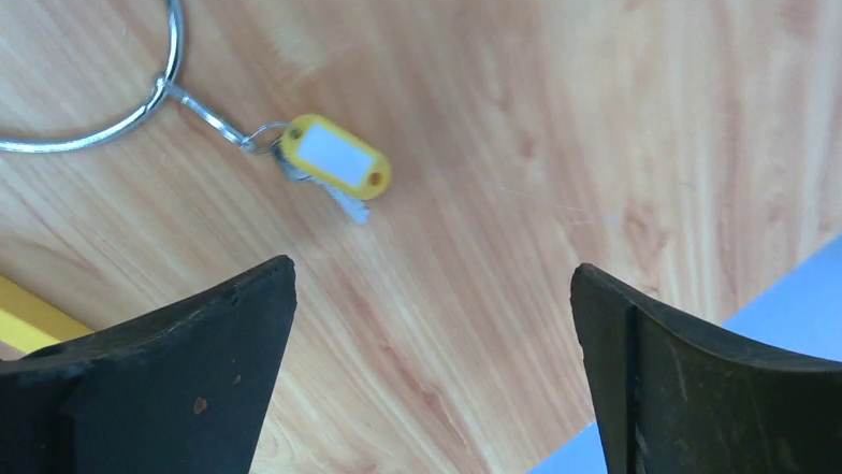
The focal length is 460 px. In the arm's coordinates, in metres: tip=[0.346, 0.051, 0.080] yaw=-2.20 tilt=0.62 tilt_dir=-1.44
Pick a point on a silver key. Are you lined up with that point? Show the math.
Silver key: pixel (352, 204)
Going straight down, the gripper lands at: (371, 197)
Error right in the picture ≈ -0.008 m
Error up in the picture ≈ -0.003 m
Picture right, in the arm's axes = (cos(yaw), sin(yaw)) = (cos(-2.20), sin(-2.20)) = (-0.589, -0.808)
Picture up, in the arm's axes = (-sin(yaw), cos(yaw)) = (0.808, -0.589)
Move = error right * picture right + error up * picture up = -0.008 * (-0.589, -0.808) + (-0.003) * (0.808, -0.589) = (0.002, 0.008) m
Target = tip + move = (0.346, 0.051) + (0.002, 0.008) = (0.348, 0.059) m
Length of the move = sqrt(0.002^2 + 0.008^2) = 0.008 m
Lined up (within 0.02 m)? 0.008 < 0.02, so yes
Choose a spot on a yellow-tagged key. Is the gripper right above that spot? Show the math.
Yellow-tagged key: pixel (323, 151)
Going straight down, the gripper lands at: (371, 197)
Error right in the picture ≈ -0.017 m
Error up in the picture ≈ 0.026 m
Picture right, in the arm's axes = (cos(yaw), sin(yaw)) = (cos(-2.20), sin(-2.20)) = (-0.589, -0.808)
Picture up, in the arm's axes = (-sin(yaw), cos(yaw)) = (0.808, -0.589)
Move = error right * picture right + error up * picture up = -0.017 * (-0.589, -0.808) + 0.026 * (0.808, -0.589) = (0.031, -0.002) m
Target = tip + move = (0.346, 0.051) + (0.031, -0.002) = (0.377, 0.049) m
Length of the move = sqrt(0.031^2 + (-0.002)^2) = 0.031 m
Lined up (within 0.02 m)? 0.031 >= 0.02, so no
